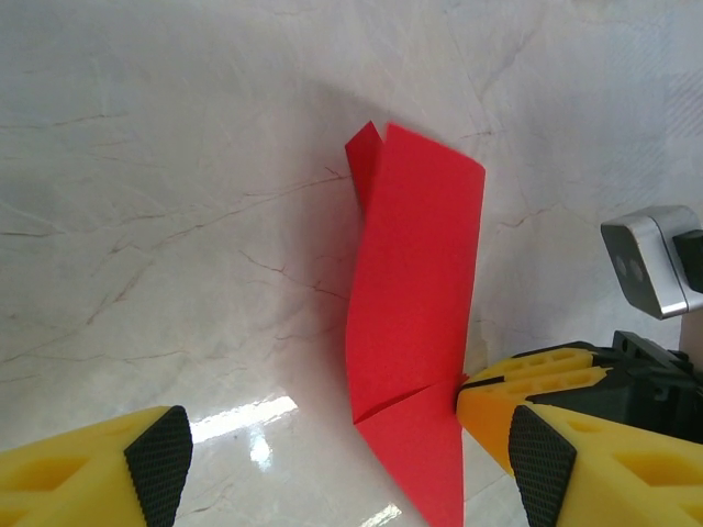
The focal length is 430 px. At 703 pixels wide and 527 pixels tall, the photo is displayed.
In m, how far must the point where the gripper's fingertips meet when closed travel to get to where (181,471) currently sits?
0.036

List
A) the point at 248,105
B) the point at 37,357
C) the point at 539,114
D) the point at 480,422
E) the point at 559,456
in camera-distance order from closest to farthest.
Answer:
the point at 559,456, the point at 37,357, the point at 248,105, the point at 480,422, the point at 539,114

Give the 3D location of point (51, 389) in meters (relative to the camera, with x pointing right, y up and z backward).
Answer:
(-0.071, -0.030, -0.102)

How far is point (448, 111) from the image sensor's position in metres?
0.187

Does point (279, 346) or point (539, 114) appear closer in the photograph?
point (279, 346)

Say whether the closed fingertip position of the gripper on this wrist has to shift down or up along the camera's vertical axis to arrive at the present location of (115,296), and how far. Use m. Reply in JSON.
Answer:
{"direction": "up", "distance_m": 0.027}

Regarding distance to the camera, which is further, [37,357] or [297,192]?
[297,192]

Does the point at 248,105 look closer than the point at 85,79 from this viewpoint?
No

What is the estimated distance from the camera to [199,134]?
120 mm

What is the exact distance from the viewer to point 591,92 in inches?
10.90

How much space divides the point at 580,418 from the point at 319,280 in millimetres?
91

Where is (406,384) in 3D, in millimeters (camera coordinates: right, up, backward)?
(26, -50, -179)

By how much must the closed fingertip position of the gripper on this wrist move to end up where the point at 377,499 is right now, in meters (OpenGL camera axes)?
(0.013, -0.062, -0.086)

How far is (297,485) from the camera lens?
15.1 cm

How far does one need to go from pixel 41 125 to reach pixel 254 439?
10.6 centimetres

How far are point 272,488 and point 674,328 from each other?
481 mm

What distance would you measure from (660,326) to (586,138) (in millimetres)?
250

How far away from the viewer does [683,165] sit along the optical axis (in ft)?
1.389

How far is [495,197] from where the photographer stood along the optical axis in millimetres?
216

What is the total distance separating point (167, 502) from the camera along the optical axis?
84 millimetres

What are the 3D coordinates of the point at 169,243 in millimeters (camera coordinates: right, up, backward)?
(-48, 6, -117)

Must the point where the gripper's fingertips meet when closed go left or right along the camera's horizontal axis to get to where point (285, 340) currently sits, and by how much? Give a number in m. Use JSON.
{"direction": "left", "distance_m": 0.021}

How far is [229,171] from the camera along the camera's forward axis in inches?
4.97

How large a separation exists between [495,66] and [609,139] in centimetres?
14.7

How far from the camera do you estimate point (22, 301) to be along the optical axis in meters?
0.097

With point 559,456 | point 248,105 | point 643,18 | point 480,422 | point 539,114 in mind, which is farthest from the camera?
point 643,18

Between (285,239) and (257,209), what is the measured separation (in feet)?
0.045
